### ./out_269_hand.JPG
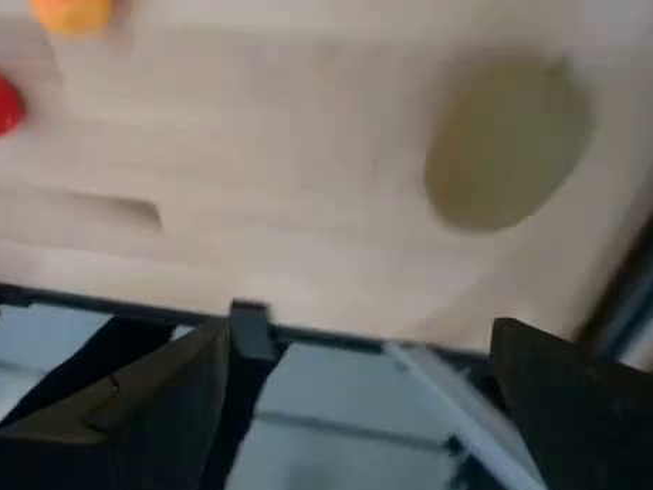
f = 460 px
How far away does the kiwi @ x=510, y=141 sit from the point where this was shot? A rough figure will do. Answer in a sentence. That's 21 cm.
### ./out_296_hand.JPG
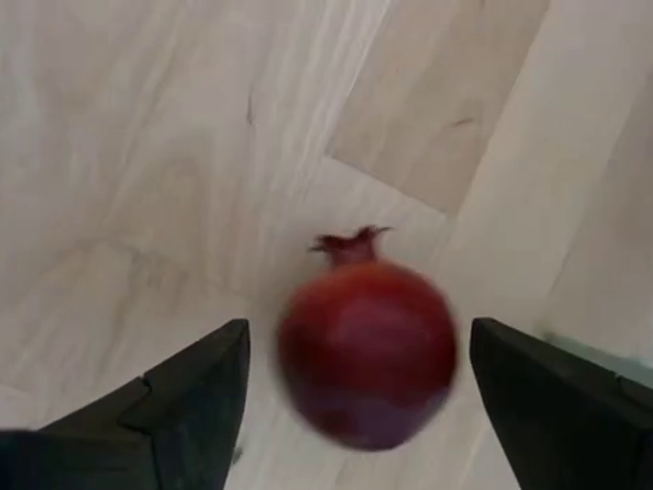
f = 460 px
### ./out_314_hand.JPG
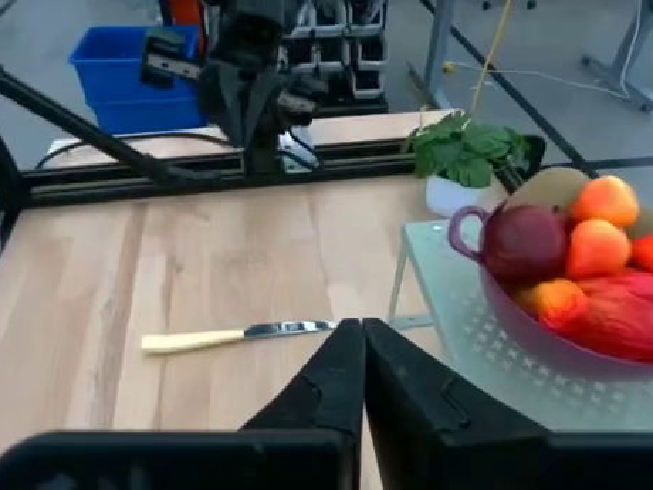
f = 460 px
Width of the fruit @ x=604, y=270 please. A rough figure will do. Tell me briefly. Best guess: 3 cm.
